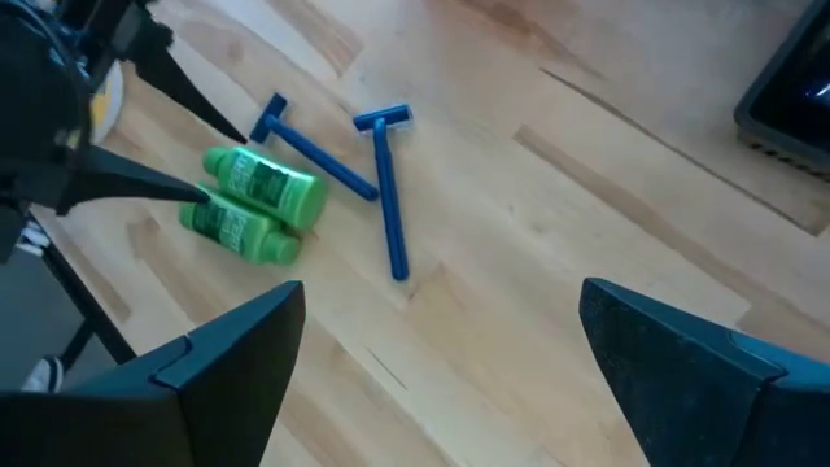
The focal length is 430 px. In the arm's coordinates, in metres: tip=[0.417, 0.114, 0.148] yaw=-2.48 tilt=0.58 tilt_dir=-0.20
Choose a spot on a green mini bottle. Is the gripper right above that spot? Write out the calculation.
Green mini bottle: pixel (287, 192)
Where the gripper would land: (534, 281)
Offset right in the image ≈ -0.155 m
Offset up in the image ≈ 0.057 m
Image right, in the arm's axes = (cos(yaw), sin(yaw)) = (cos(-2.48), sin(-2.48)) = (-0.789, -0.614)
Image up, in the arm's axes = (-sin(yaw), cos(yaw)) = (0.614, -0.789)
Move = offset right × image right + offset up × image up = -0.155 × (-0.789, -0.614) + 0.057 × (0.614, -0.789) = (0.157, 0.050) m
Target = tip + move = (0.417, 0.114) + (0.157, 0.050) = (0.574, 0.164) m
Length of the move = √(0.157² + 0.050²) = 0.165 m
Lined up (within 0.02 m)? 0.165 ≥ 0.02, so no
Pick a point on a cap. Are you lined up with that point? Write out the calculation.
Cap: pixel (280, 245)
Where the gripper would land: (534, 281)
Offset right in the image ≈ -0.162 m
Offset up in the image ≈ 0.022 m
Image right, in the arm's axes = (cos(yaw), sin(yaw)) = (cos(-2.48), sin(-2.48)) = (-0.789, -0.614)
Image up, in the arm's axes = (-sin(yaw), cos(yaw)) = (0.614, -0.789)
Move = offset right × image right + offset up × image up = -0.162 × (-0.789, -0.614) + 0.022 × (0.614, -0.789) = (0.141, 0.082) m
Target = tip + move = (0.417, 0.114) + (0.141, 0.082) = (0.558, 0.196) m
Length of the move = √(0.141² + 0.082²) = 0.163 m
Lined up (within 0.02 m)? 0.163 ≥ 0.02, so no
